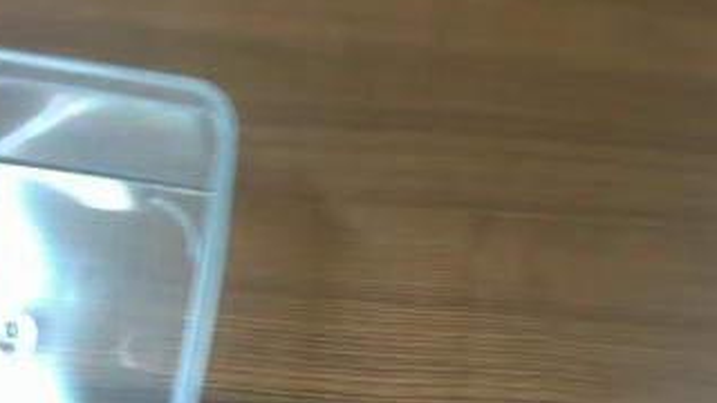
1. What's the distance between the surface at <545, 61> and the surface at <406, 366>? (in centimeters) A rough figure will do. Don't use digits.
nineteen centimetres
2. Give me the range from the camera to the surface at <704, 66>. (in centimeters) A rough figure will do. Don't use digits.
forty-two centimetres
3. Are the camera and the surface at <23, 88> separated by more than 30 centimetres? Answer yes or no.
yes
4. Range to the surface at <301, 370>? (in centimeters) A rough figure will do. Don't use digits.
thirty-five centimetres
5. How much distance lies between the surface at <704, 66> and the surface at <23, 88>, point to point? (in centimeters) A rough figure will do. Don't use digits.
thirty-eight centimetres
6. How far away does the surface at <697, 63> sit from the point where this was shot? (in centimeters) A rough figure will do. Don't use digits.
forty-two centimetres
